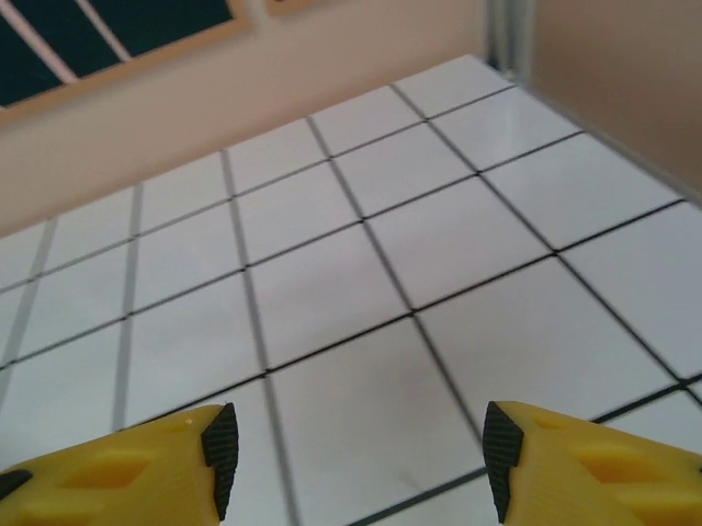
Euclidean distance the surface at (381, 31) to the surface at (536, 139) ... 8.3 inches
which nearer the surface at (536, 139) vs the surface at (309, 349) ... the surface at (309, 349)
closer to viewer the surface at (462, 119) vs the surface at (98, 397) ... the surface at (98, 397)
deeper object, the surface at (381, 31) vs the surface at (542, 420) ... the surface at (381, 31)
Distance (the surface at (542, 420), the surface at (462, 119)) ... 14.7 inches
